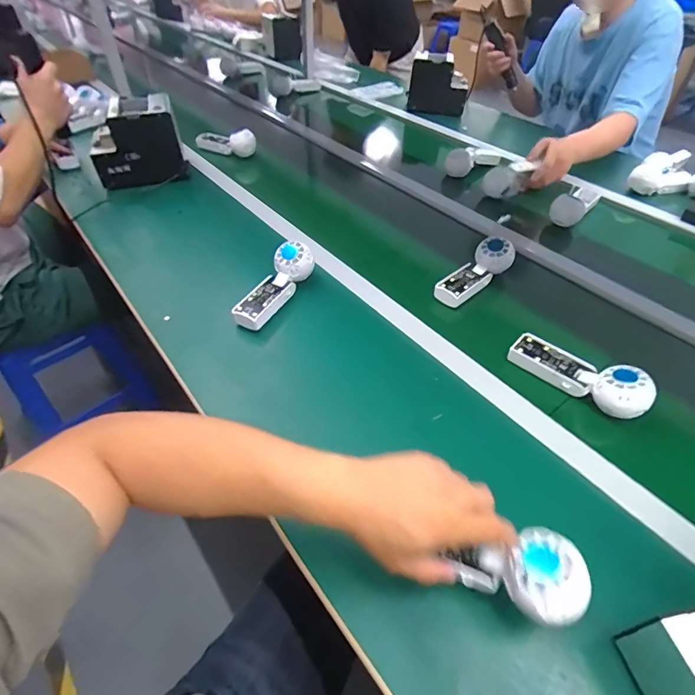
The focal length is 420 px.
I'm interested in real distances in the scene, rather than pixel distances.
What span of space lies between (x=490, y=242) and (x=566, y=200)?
9.88 inches

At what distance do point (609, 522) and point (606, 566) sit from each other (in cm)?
4.4

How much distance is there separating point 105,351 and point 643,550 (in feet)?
4.848

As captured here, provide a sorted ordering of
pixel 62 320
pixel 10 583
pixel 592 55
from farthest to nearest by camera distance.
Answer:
pixel 592 55, pixel 62 320, pixel 10 583

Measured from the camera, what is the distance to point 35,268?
3.122 feet

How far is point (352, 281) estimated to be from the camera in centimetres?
72.9

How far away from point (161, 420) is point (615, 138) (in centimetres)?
123.1

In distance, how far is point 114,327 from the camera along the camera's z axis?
134.7 centimetres

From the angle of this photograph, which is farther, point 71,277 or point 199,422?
point 71,277

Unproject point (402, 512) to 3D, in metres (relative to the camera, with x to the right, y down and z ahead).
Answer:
(0.043, 0.130, 0.333)

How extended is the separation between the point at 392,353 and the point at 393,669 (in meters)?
0.357

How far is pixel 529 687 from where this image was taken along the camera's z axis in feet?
1.120

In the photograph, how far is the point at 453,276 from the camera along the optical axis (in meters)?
0.701

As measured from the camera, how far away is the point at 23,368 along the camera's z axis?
4.041 ft

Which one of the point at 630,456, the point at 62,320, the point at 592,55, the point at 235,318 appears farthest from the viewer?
the point at 592,55

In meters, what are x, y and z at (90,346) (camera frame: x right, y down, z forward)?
(-0.821, -0.003, 1.348)

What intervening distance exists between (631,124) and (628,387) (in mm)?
899

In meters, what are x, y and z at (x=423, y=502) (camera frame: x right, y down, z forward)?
(0.060, 0.124, 0.335)

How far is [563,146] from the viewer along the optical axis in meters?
0.971

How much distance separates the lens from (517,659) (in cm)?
35.3

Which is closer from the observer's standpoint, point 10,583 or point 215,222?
point 10,583

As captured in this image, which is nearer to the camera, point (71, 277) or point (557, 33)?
point (71, 277)

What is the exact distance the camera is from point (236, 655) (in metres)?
0.485
